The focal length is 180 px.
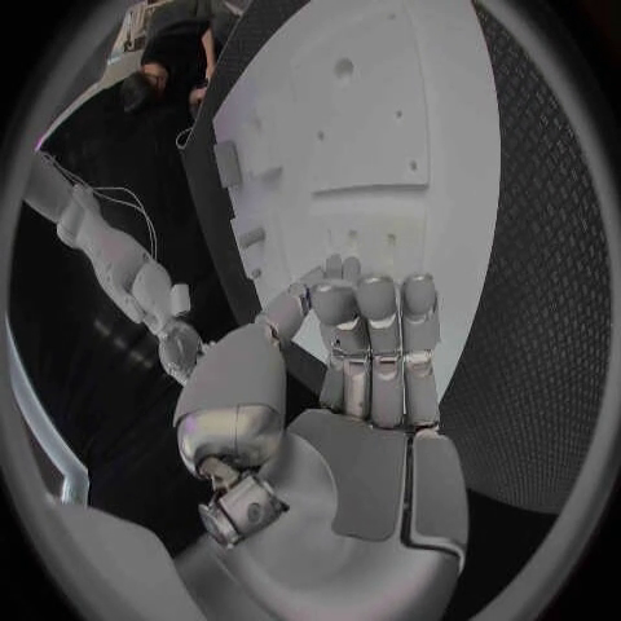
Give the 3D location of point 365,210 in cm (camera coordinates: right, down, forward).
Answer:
(4.4, -6.7, 13.4)

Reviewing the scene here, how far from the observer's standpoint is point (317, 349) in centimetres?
30.2

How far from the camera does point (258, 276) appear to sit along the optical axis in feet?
1.002

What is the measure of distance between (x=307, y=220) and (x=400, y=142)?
0.119 meters

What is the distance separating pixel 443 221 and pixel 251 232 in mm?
220

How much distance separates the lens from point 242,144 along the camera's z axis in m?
0.204

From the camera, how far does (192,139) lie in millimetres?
315

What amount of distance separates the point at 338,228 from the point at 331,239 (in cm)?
1.4

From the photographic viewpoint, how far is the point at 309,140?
0.140 meters

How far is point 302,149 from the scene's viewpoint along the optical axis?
0.151 meters

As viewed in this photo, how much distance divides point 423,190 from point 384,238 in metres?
0.044

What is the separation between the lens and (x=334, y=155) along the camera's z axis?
129mm

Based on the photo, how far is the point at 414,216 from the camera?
110 mm

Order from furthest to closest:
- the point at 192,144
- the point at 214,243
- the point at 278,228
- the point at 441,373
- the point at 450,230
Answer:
the point at 214,243
the point at 192,144
the point at 278,228
the point at 441,373
the point at 450,230

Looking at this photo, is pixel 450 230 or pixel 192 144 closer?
pixel 450 230

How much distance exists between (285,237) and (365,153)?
14.2cm

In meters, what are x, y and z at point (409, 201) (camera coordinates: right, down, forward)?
(0.073, -0.066, 0.112)

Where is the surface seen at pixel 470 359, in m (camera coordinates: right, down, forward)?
(0.149, 0.037, 0.126)

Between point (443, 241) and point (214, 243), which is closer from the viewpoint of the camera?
point (443, 241)

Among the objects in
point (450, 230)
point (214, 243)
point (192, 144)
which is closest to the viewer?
point (450, 230)

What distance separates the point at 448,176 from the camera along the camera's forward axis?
3.35 inches

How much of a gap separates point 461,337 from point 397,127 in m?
0.145
